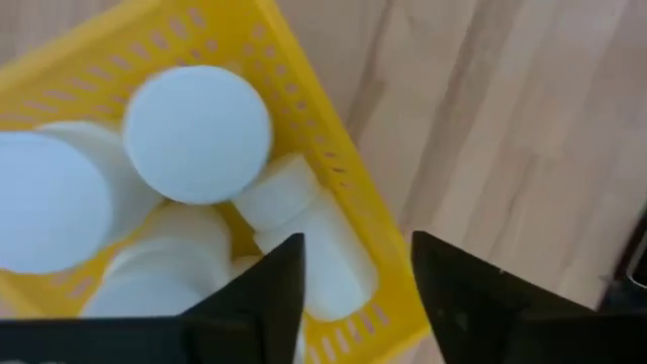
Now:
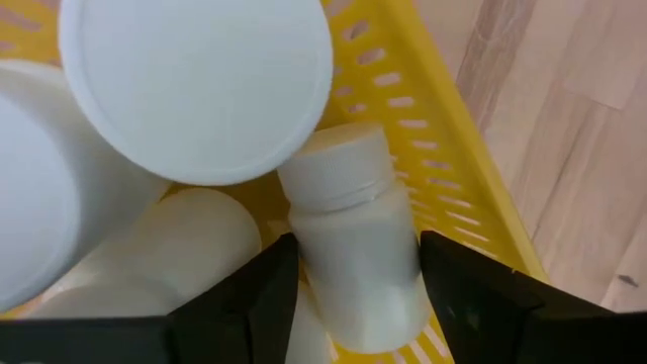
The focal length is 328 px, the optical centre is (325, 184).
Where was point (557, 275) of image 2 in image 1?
hidden
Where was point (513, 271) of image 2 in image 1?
on the gripper
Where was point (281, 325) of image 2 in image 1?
on the gripper
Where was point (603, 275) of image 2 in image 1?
hidden
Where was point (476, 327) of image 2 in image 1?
on the gripper
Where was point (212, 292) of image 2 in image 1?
on the gripper
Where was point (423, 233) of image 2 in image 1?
on the gripper
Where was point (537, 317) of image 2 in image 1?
on the gripper
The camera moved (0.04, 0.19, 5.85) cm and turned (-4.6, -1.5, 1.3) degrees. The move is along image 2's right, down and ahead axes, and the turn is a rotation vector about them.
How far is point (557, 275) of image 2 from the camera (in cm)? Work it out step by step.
Match in image 1: hidden, so can't triangulate
Estimated depth: about 16.7 cm
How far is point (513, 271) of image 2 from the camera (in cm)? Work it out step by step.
Match in image 1: it moves with the camera, so can't triangulate
Estimated depth: about 7.3 cm
